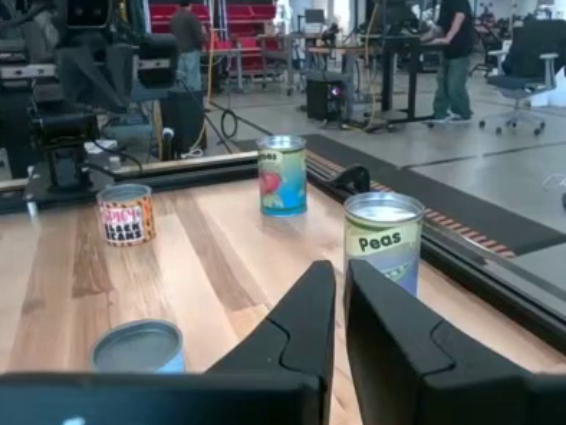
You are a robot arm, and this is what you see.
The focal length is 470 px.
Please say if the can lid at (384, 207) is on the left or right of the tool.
My answer: right.
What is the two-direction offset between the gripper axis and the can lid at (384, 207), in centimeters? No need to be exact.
Move 6 centimeters to the right and 9 centimeters down.
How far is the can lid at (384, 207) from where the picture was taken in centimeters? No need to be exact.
Roughly 40 centimeters from the viewpoint.
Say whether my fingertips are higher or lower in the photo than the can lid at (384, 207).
The fingertips are lower in the photo.
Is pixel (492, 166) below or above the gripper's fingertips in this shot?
Pixel (492, 166) appears above the gripper's fingertips in the shot.
